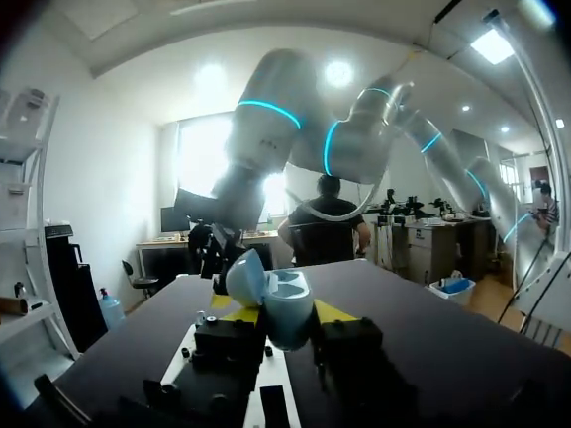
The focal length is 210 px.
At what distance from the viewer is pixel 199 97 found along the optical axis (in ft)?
7.322

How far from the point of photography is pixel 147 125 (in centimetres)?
228.0

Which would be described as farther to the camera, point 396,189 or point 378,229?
point 396,189

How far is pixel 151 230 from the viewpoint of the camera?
2406mm

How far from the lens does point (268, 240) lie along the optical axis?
2088mm

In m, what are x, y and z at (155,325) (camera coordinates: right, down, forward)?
(-0.253, 0.214, 0.303)

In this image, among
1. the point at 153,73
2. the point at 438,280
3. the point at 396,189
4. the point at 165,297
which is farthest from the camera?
the point at 396,189

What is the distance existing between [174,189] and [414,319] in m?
3.086

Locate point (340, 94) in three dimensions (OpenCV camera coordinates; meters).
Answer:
(0.752, -1.654, 2.454)

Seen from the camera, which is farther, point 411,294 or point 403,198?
point 403,198

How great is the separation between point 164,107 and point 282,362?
3.062 meters

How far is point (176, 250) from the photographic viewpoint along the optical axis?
7.002 ft

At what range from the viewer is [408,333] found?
0.764 feet

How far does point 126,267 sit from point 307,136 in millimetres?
1902

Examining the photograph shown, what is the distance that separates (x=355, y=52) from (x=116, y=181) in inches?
115.23

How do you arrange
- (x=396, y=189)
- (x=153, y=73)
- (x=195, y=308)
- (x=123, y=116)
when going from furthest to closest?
(x=396, y=189) → (x=123, y=116) → (x=153, y=73) → (x=195, y=308)

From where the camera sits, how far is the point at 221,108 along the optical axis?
2605 mm

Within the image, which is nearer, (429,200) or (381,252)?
(381,252)

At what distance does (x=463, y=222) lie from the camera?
1.337m

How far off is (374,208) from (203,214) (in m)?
2.185

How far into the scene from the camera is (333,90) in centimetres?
237.9

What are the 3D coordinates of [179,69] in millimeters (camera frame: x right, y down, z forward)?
(-1126, -1557, 1613)

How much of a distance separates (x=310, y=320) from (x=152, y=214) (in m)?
3.005
